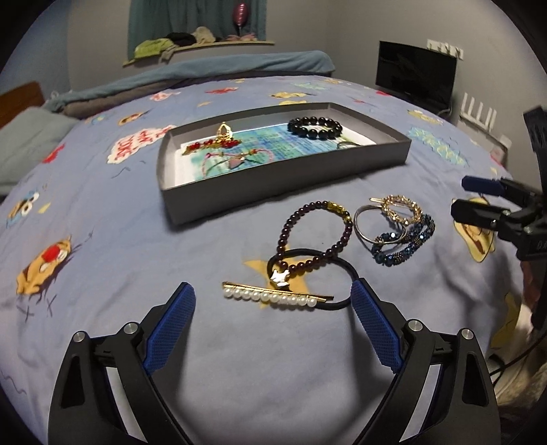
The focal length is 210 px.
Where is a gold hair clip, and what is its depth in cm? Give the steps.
Pixel: (232, 289)
Endpoints: (223, 289), (317, 302)
Apparent size = sqrt((317 - 223)^2 + (302 - 289)^2) = 95 px
Physical size ≈ 5.7 cm
Distance = focal length * physical size / apparent size = 210 * 5.7 / 95 = 12.6 cm
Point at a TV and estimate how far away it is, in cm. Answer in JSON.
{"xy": [420, 73], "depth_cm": 92.0}
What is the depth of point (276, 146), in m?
0.266
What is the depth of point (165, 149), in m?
0.234
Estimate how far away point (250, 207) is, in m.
0.176
